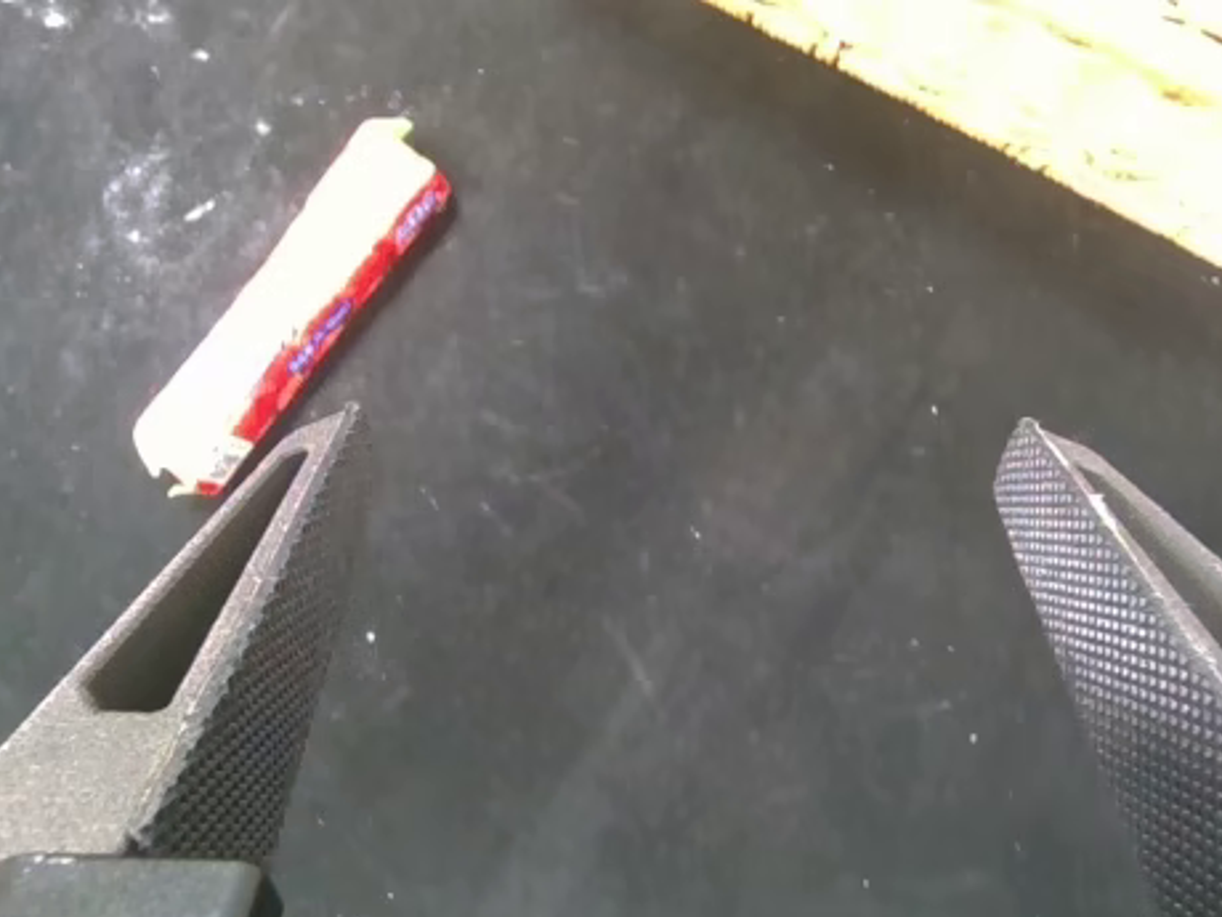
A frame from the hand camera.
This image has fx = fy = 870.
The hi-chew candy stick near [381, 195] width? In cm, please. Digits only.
3.1
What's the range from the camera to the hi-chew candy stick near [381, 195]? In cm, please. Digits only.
26.5
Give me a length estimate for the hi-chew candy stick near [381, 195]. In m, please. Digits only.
0.128
